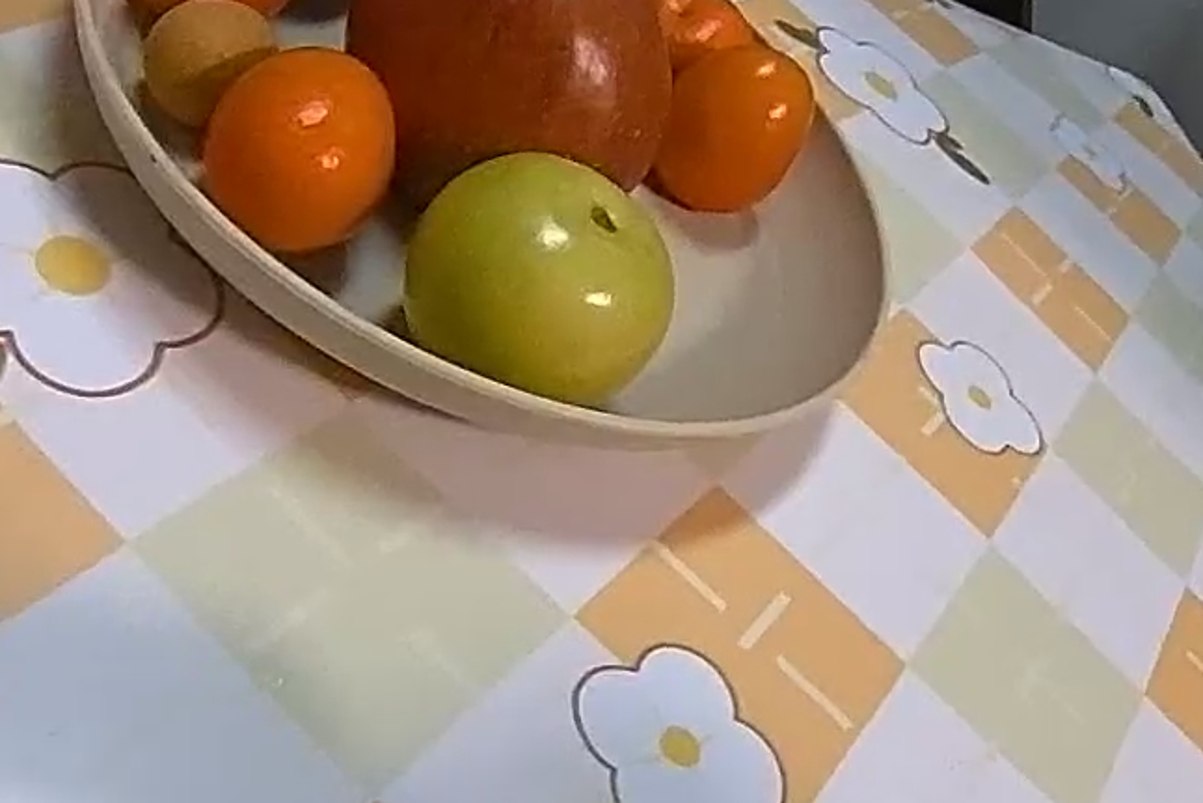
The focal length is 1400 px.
Operator: Edge to edge, how wide is the apple at [535, 274]?
Robot: 4.8 cm
Operator: Looking at this photo, what's the depth of the apple at [535, 274]?
Robot: 23.0 cm
Operator: Please report the distance between the lens and the beige plate at [784, 284].
Robot: 32.8 cm
